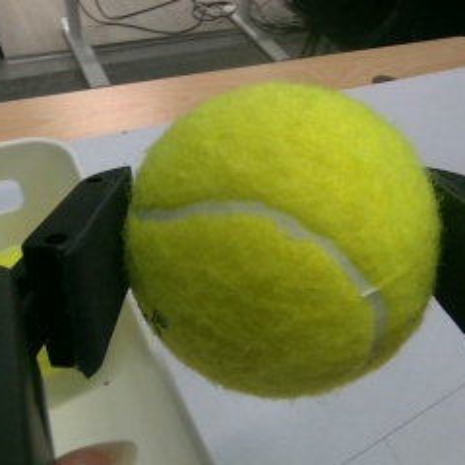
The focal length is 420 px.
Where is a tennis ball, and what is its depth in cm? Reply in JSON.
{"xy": [283, 217], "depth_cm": 7.4}
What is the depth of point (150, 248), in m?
0.086
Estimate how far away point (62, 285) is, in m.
0.076
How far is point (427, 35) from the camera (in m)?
1.489
